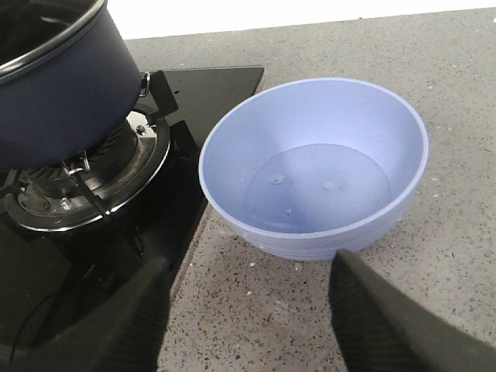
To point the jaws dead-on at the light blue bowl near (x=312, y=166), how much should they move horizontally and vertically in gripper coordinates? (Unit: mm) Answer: right by 53 mm / down by 30 mm
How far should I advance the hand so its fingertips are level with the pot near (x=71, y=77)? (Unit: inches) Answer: 7.5 in
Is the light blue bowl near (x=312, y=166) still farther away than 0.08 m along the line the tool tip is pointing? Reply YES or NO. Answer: YES
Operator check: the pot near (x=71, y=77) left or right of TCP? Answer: left
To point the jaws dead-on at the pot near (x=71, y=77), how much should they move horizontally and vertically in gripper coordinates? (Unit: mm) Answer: left by 129 mm / up by 42 mm
